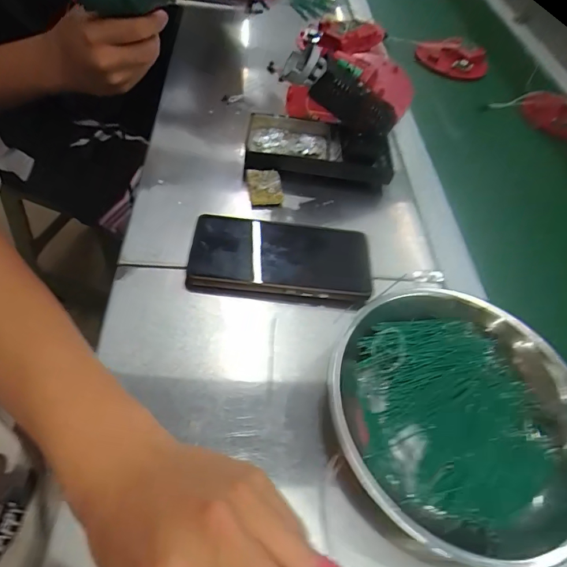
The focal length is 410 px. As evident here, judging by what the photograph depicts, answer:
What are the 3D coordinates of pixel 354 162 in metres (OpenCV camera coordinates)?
(0.078, -0.134, 0.455)

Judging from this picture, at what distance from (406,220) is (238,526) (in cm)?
40.6

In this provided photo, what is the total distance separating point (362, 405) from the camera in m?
0.314

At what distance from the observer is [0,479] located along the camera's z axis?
31.8cm

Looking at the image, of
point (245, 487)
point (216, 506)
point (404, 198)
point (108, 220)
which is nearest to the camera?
point (216, 506)

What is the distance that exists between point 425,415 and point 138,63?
45.0 cm

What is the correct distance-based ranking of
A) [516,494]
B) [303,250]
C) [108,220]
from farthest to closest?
[108,220]
[303,250]
[516,494]

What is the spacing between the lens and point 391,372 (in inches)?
12.63

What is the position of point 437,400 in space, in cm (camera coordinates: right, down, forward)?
(11.7, 8.9, 31.6)

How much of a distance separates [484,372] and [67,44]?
53.6 centimetres

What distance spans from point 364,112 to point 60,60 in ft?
1.176

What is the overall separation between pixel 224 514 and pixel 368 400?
0.154 meters

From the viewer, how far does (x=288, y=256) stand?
0.380m

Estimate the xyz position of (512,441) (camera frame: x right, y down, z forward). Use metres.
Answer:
(0.169, 0.117, 0.308)

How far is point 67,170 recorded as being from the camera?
68.7cm

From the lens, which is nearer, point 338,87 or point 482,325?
point 482,325

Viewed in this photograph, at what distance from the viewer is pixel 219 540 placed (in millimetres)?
185

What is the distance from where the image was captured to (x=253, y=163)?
0.452m

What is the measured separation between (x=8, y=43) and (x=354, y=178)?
0.441 m

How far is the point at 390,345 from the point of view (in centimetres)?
32.9

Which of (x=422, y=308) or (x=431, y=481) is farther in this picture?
(x=422, y=308)

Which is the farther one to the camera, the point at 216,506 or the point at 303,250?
the point at 303,250

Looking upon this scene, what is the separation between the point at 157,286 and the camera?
1.175 feet
